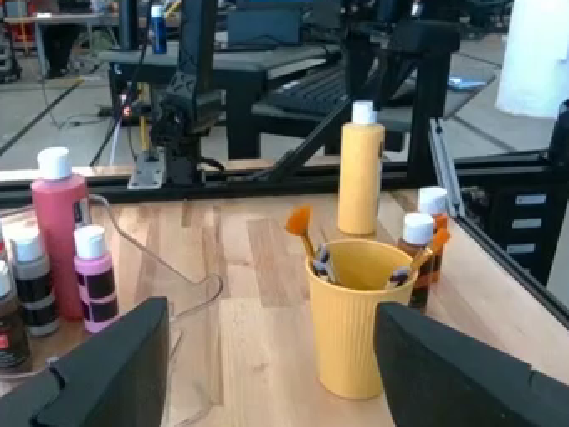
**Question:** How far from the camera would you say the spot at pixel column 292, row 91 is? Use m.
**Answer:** 1.100 m.

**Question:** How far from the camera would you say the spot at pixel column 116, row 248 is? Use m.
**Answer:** 0.678 m.

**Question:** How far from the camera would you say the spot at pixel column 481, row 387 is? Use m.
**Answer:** 0.073 m.

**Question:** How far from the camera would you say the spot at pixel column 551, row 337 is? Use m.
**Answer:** 0.529 m.

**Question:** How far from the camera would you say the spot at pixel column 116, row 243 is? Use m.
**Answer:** 0.688 m.

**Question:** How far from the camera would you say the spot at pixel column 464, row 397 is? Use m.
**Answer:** 0.077 m.

